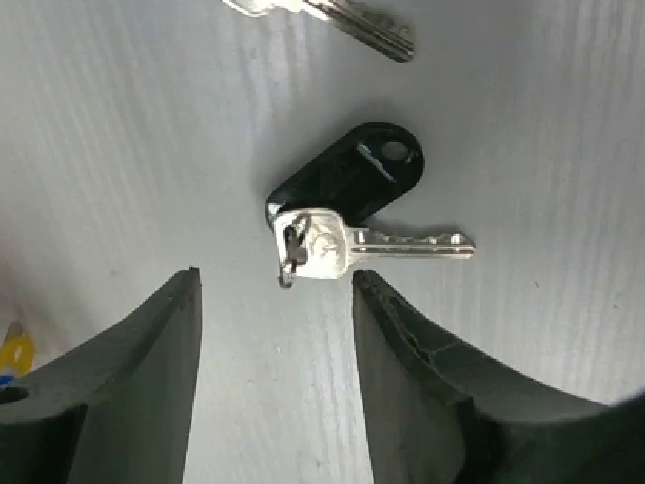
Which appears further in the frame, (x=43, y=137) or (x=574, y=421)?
(x=43, y=137)

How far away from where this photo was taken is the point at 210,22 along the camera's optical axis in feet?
0.462

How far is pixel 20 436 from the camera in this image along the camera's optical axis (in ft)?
0.150

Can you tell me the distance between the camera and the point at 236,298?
0.190 meters

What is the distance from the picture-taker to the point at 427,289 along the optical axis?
6.74 inches

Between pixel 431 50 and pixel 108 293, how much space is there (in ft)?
0.438

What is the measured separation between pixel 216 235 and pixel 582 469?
0.143 m

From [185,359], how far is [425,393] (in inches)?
2.28

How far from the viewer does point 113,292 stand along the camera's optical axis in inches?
7.92

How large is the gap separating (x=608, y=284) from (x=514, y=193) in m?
0.036

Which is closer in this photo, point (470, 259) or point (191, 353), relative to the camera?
point (191, 353)

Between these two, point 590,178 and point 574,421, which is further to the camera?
point 590,178

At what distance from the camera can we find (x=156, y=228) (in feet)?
0.594

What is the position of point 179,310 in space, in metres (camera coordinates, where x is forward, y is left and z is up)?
(0.112, 0.027, -0.013)

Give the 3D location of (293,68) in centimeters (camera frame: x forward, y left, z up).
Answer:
(14.3, 0.7, 4.2)

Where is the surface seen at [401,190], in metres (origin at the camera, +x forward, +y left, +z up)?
(0.153, -0.020, 0.013)

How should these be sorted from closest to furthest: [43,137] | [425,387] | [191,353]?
[425,387], [191,353], [43,137]

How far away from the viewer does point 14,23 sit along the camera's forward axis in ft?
0.499

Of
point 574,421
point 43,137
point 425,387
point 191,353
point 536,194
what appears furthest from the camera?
point 43,137

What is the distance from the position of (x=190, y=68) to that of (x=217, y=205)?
1.59 inches

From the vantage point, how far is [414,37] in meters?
0.133

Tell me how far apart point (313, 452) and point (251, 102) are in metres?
0.135

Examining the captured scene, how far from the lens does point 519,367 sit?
0.591ft
